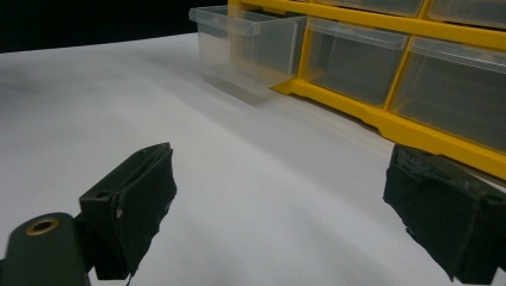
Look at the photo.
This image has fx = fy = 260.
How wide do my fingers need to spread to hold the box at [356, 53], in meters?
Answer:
0.104 m
